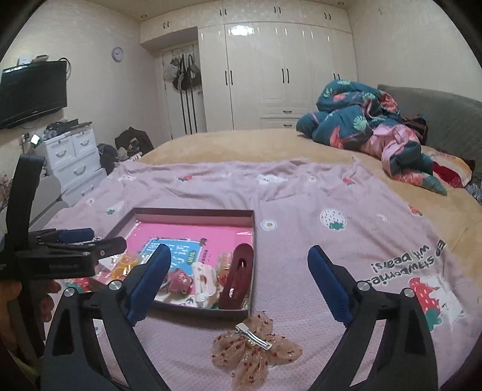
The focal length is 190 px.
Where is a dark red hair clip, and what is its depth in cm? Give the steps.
Position in the image: (236, 278)
Edge pixels: (227, 274), (251, 281)
Apparent size = sqrt((251 - 227)^2 + (281 - 274)^2) = 25 px
Actual size: about 3.4 cm
Distance from the camera = focal length * actual size / apparent size = 190 * 3.4 / 25 = 25.8 cm
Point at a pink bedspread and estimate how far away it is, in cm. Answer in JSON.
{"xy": [331, 210], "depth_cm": 39.2}
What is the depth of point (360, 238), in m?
0.302
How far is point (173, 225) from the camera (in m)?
0.406
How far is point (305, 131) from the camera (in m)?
1.277
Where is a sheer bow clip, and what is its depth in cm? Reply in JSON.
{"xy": [256, 349], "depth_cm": 14.4}
